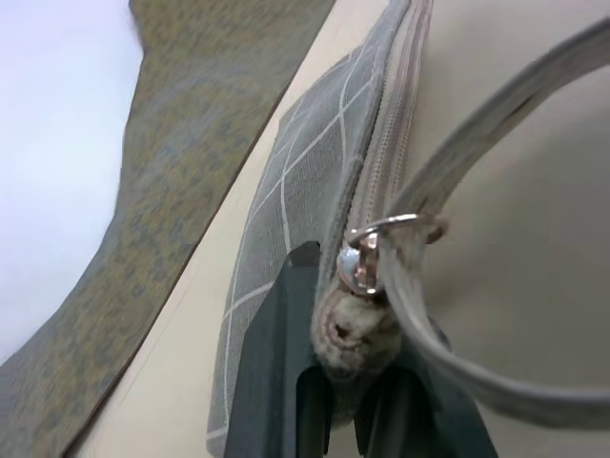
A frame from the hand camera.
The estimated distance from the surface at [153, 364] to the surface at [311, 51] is 0.25m.
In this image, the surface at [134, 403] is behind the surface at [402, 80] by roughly 0.12m.
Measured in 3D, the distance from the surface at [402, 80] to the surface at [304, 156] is 0.04m.
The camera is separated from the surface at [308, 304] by 0.06m.
